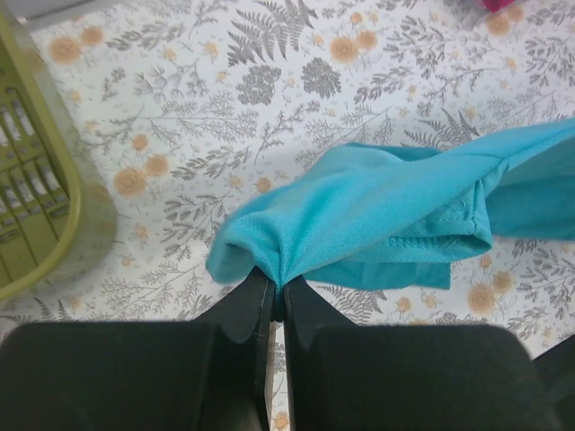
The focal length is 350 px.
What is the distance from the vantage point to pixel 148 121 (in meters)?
0.471

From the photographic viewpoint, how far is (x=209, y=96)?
1.592 ft

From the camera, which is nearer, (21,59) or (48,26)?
(21,59)

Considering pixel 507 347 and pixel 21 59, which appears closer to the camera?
pixel 507 347

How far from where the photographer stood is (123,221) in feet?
1.477

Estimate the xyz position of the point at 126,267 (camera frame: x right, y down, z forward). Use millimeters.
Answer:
(-195, 61, 444)

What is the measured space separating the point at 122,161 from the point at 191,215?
0.116 metres

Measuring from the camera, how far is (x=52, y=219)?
423 millimetres

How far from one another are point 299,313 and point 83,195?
27.6 cm

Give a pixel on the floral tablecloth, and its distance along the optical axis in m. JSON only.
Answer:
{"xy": [270, 82], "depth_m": 0.499}

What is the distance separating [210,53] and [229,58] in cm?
2.7

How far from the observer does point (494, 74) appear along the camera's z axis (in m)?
0.544

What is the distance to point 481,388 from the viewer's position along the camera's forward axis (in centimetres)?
3.0

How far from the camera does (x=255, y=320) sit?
0.260 ft

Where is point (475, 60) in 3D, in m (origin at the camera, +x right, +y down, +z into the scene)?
(0.305, -0.247, 0.543)

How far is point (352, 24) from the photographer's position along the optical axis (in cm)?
52.5

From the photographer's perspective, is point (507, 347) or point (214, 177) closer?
point (507, 347)

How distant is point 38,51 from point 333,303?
51.6 cm
